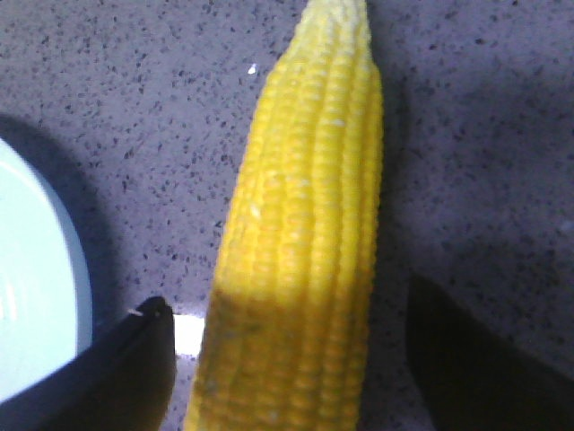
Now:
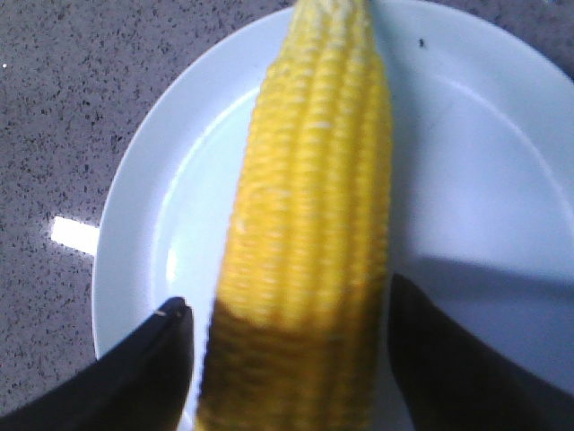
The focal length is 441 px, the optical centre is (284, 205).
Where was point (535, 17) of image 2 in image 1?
[55, 123]
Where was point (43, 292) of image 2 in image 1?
out of view
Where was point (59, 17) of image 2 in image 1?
out of view
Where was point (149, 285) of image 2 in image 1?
out of view
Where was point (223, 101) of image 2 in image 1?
out of view
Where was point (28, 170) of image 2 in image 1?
out of view
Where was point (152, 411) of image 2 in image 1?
on the gripper
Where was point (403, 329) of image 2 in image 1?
on the gripper
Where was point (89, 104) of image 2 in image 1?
out of view
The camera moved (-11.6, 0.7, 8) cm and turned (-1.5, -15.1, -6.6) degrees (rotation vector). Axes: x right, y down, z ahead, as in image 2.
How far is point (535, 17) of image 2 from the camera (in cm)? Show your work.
Match in image 1: (55, 123)
Lens distortion: small
Corrected for the turn = (55, 123) rotated by (1.5, 15.1, 6.6) degrees = (197, 102)
Parallax in x = 197 - 535 = -338 px
Pixels from centre = 197 - 284 = -87 px
Depth = (focal length × move right - pixels from centre × move ahead) / parallax = (441 × (-11.6) - (-87) × 8) / (-338) = (-5115.6 - (-696)) / (-338) = -4419.6 / (-338) = 13.1 cm
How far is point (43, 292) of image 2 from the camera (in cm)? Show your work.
Match in image 1: out of view, so can't triangulate
Depth ≈ 22.8 cm
